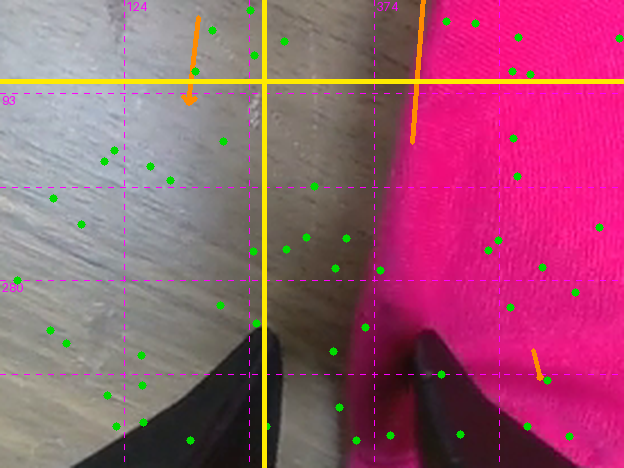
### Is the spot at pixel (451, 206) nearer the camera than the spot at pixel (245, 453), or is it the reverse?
spot at pixel (245, 453)

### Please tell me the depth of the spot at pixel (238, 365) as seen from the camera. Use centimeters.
12.5

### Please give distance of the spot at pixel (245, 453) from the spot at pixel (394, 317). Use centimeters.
4.5

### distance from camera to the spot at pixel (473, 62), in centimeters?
13.1

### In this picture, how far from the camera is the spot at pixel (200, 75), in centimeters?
13.8

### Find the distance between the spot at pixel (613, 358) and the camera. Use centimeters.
14.8

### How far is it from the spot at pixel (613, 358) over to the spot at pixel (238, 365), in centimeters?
6.6

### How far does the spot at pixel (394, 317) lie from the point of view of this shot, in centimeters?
14.4

